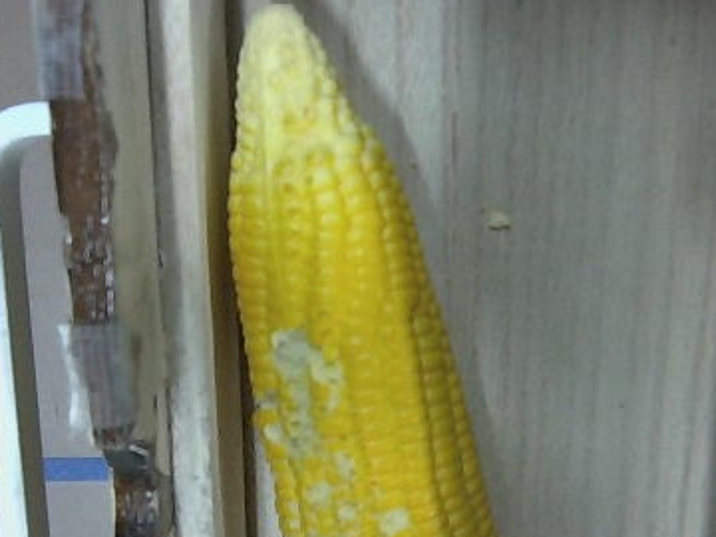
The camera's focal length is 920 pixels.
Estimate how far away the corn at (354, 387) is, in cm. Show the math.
True span ~ 4.1 cm
Endpoints: (255, 411), (452, 364)
Span in pixels = sqrt((452 - 255)**2 + (411 - 364)**2) = 203 px
Distance = focal length * true span / span in pixels = 920 * 4.1 / 203 = 18.6 cm
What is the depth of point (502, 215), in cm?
21.1
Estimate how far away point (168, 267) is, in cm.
16.7
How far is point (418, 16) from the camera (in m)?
0.198
